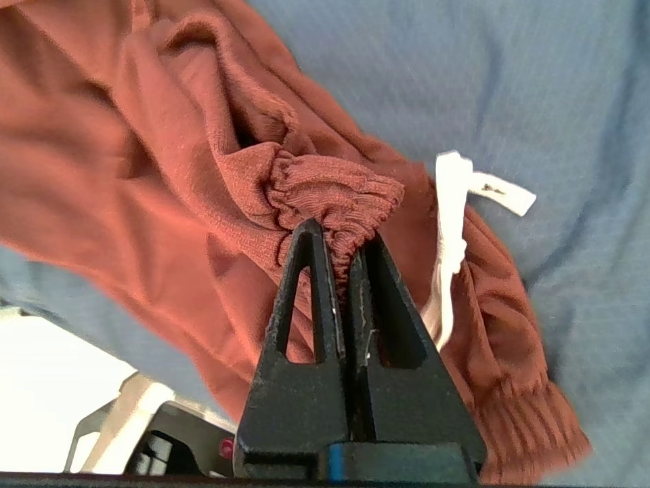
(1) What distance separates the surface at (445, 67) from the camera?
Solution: 27.7cm.
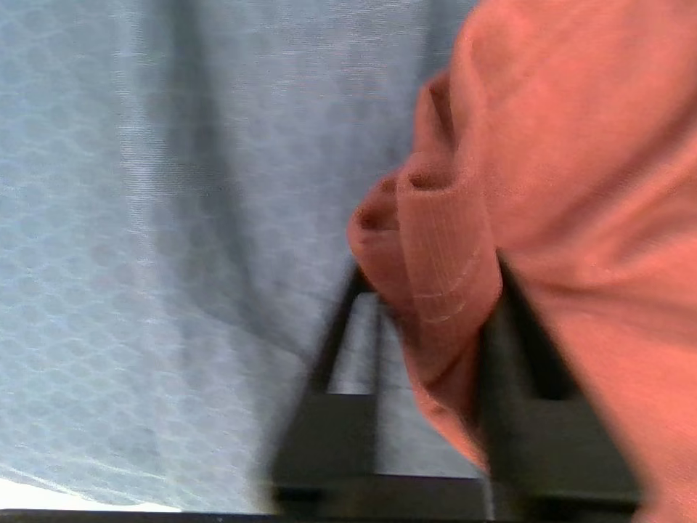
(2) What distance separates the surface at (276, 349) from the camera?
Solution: 15.4cm.
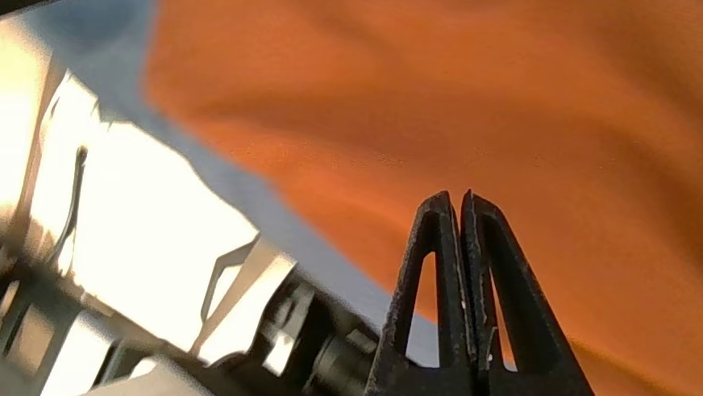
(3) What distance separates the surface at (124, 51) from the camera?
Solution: 39.0cm.
